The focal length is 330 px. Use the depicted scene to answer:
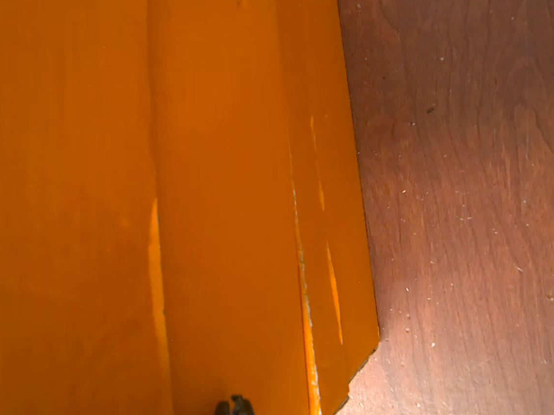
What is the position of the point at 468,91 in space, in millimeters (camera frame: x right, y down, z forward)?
(116, -65, 225)

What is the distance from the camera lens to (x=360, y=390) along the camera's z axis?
9.57 inches

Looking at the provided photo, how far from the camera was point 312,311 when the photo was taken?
14.9cm

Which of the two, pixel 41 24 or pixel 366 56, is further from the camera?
pixel 366 56

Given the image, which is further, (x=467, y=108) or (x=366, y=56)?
(x=366, y=56)

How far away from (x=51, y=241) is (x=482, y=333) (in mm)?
238

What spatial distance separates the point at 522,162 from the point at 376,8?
0.136 m

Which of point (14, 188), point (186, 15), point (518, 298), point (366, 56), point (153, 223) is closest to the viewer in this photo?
point (14, 188)

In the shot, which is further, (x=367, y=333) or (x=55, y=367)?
(x=367, y=333)

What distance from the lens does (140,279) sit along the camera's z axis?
73 mm

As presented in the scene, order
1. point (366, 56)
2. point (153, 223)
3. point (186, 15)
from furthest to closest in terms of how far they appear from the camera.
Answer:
point (366, 56), point (186, 15), point (153, 223)

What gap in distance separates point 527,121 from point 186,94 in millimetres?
204

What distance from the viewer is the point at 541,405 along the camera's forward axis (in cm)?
19.8

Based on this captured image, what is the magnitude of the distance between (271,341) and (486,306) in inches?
6.30

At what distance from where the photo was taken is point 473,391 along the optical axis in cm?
21.2

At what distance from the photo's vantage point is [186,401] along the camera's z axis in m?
0.080

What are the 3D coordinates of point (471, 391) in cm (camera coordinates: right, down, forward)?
(12.0, 10.8, 21.3)

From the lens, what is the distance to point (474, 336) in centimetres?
21.4

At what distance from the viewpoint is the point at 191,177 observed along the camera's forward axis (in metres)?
0.092

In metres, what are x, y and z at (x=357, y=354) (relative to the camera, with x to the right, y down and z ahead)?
(0.046, 0.082, 0.194)

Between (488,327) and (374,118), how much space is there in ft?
0.478

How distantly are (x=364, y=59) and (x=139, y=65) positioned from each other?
211mm

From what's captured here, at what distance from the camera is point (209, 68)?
0.347 ft
